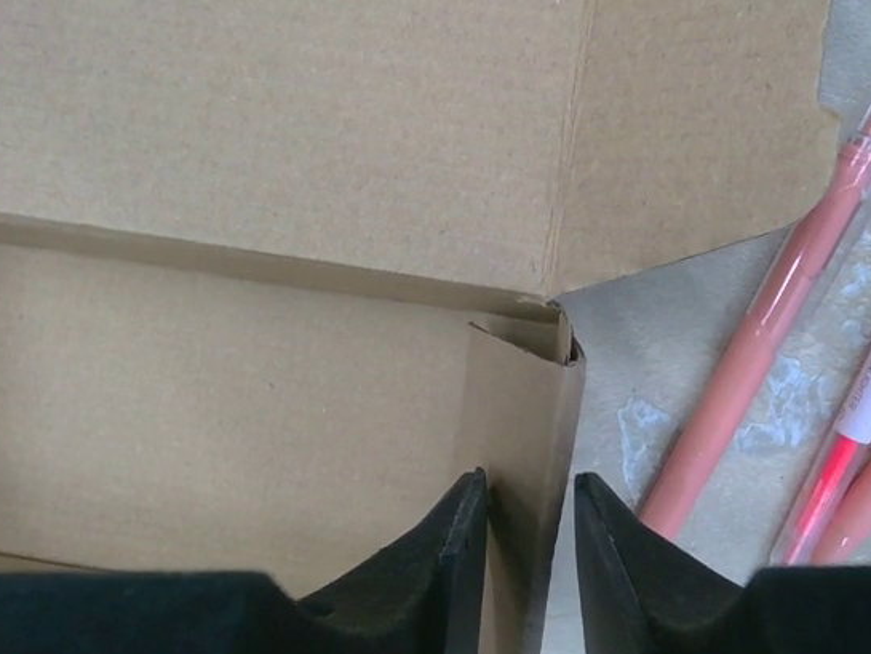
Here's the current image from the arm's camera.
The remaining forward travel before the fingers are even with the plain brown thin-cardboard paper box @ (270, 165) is 2.6 centimetres.
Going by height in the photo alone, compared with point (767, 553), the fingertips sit higher.
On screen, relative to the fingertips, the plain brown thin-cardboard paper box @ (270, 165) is higher.
